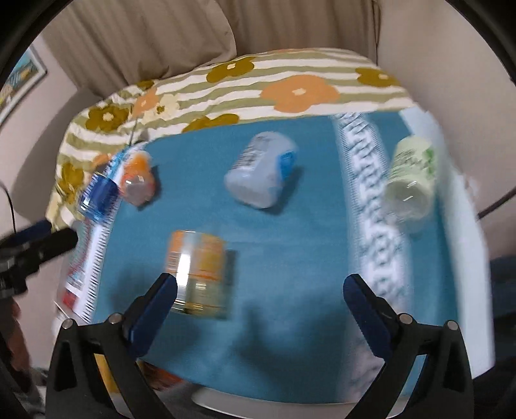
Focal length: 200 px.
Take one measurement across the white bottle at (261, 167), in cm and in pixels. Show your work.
Real size ~ 5.6 cm
Opposite edges: (239, 156), (285, 180)
Apparent size = sqrt((285 - 239)**2 + (180 - 156)**2) = 52 px
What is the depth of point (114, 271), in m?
0.252
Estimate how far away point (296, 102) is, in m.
0.593
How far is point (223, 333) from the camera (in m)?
0.187
